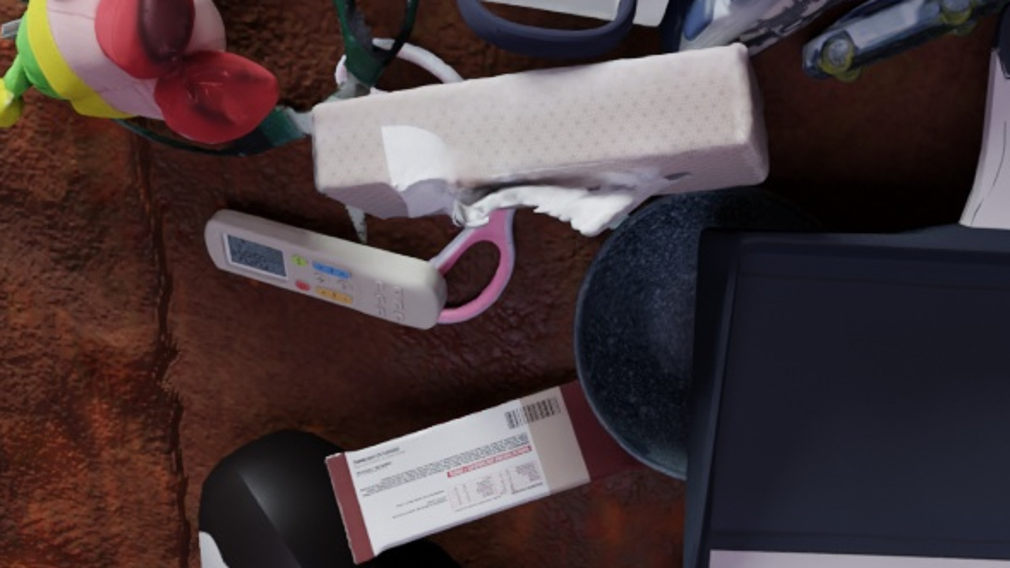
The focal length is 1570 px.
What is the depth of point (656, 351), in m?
0.71
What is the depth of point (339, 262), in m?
0.77
